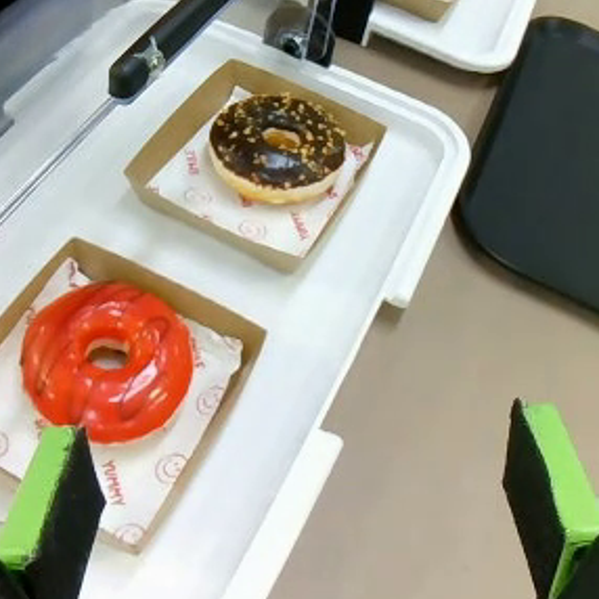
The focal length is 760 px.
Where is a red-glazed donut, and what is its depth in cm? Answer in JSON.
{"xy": [124, 403], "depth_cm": 37.2}
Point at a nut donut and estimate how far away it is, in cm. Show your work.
Pixel: (277, 145)
Edges: (210, 149), (344, 149)
Span in the image = 344 - 210 = 134 px
Physical span ~ 9.2 cm
Depth = focal length * physical span / span in the image = 760 * 9.2 / 134 = 52.2 cm
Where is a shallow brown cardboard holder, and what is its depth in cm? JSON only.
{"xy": [101, 264], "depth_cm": 43.7}
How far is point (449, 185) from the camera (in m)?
0.513
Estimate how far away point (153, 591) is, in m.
0.337
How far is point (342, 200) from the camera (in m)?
0.513
